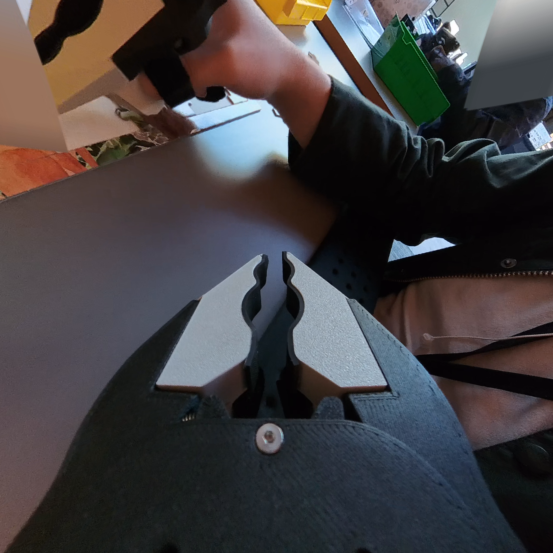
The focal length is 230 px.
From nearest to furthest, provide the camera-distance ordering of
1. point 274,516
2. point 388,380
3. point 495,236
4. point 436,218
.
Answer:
point 274,516 < point 388,380 < point 495,236 < point 436,218

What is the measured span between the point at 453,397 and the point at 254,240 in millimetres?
254

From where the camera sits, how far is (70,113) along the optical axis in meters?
0.163

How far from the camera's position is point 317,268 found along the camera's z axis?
24.2 centimetres

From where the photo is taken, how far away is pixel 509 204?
275 mm

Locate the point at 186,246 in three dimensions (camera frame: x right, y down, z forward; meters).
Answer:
(-0.071, -0.023, 0.183)

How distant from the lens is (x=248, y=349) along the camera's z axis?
7.5 centimetres

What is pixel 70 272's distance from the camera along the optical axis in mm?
134

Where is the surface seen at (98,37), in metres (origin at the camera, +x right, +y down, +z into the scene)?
(-0.095, -0.128, 0.124)

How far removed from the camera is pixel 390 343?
7.7 centimetres

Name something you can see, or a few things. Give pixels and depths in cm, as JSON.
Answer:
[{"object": "dark sleeve", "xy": [404, 167], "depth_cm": 29.0}, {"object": "green bin", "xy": [409, 75], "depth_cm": 73.0}]

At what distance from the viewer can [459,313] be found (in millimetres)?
267

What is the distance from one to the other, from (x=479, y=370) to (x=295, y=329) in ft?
0.817

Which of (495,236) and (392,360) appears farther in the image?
(495,236)

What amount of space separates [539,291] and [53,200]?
0.412m

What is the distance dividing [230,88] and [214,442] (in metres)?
0.228

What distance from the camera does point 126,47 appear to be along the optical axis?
0.124 metres

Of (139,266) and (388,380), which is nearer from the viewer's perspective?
(388,380)
